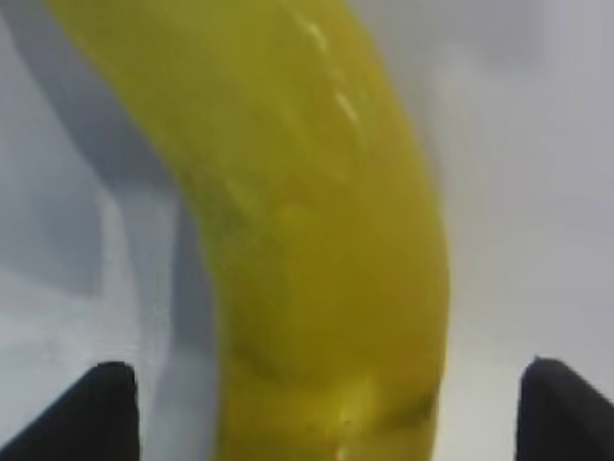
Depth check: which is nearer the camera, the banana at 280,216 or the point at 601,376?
banana at 280,216
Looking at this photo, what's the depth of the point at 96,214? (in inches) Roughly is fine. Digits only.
5
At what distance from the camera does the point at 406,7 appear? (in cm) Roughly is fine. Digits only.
13
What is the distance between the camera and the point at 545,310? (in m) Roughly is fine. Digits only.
0.15
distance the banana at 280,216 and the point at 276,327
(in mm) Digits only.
17
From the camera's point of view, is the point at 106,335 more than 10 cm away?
Yep
